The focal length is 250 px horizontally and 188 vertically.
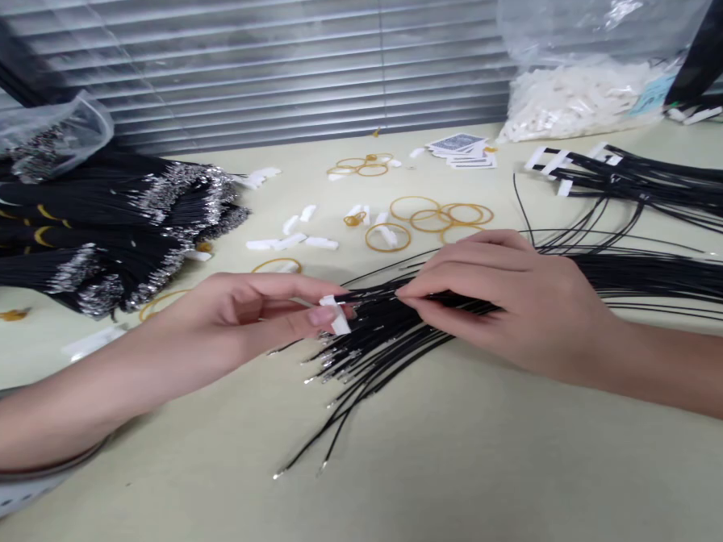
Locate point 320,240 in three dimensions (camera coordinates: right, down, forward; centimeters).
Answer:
(-3.8, -3.8, 23.6)

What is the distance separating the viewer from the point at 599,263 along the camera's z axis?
0.17 metres

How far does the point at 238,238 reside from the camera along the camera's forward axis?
10.28 inches

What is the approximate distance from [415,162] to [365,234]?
7.55 inches

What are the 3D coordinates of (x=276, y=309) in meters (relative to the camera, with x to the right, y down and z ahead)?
(-0.054, 0.033, 0.166)

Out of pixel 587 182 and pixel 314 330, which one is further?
pixel 587 182

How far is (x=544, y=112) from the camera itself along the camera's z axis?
1.043 feet

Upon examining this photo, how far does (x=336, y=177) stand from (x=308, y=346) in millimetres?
282

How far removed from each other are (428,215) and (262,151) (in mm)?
354

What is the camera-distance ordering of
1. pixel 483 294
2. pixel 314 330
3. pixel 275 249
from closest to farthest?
pixel 483 294
pixel 314 330
pixel 275 249

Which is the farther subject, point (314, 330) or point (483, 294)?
point (314, 330)

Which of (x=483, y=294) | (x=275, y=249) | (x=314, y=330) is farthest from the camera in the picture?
(x=275, y=249)

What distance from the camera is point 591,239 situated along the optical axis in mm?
200

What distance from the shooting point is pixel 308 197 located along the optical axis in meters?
0.30

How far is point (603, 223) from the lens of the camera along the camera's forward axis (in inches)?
8.41

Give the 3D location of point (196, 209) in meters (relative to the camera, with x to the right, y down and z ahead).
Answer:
(-0.162, -0.080, 0.253)

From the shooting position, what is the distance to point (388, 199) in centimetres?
28.1

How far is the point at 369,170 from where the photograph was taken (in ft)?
1.11

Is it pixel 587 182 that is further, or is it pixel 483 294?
pixel 587 182

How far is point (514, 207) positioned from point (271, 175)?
12.24 inches

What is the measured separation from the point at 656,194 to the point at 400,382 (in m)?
0.31

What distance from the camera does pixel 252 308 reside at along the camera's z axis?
15.8 cm

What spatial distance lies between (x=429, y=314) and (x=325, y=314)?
0.06 meters
